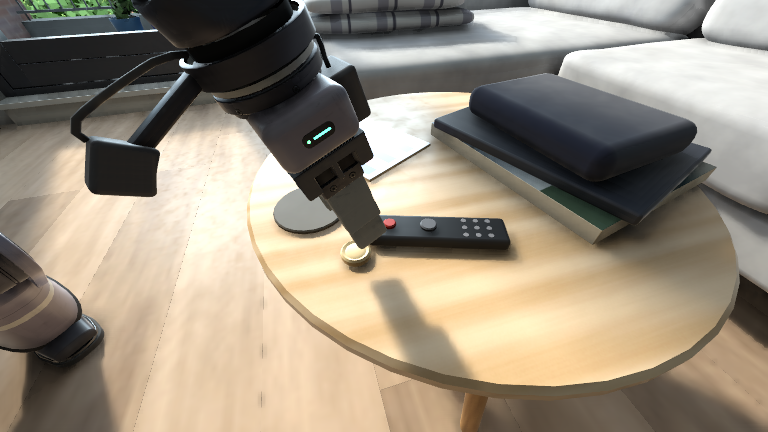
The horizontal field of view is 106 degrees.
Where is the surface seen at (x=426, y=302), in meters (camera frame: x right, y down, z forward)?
(0.039, 0.079, 0.265)

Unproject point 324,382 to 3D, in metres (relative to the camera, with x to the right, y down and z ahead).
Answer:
(-0.121, 0.340, 0.594)

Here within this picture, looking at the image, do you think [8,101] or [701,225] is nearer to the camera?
[701,225]

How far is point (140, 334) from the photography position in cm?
67.8

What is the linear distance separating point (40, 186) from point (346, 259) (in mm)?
1560

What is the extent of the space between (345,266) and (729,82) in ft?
2.85

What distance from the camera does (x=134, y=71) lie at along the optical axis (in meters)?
0.13

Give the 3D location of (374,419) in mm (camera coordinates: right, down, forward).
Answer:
(-18, 381, 545)

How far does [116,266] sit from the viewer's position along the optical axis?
2.725 feet

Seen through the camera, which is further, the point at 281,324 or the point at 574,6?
the point at 574,6

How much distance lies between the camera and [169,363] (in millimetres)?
628

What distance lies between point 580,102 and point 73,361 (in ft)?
3.49

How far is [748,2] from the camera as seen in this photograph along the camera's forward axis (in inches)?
31.09

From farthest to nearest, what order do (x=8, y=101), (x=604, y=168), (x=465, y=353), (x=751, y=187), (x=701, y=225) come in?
(x=8, y=101), (x=751, y=187), (x=701, y=225), (x=604, y=168), (x=465, y=353)

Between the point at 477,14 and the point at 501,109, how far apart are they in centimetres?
121.3

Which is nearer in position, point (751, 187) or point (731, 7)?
point (751, 187)

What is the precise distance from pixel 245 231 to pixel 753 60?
1433mm

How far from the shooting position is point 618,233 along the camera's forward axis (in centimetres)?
32.4

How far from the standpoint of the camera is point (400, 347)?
23.5 centimetres

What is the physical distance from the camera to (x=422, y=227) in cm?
31.0

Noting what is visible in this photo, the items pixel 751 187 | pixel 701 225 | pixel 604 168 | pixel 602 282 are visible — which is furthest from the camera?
pixel 751 187

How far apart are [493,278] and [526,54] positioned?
860 mm

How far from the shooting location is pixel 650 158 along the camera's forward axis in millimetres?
330
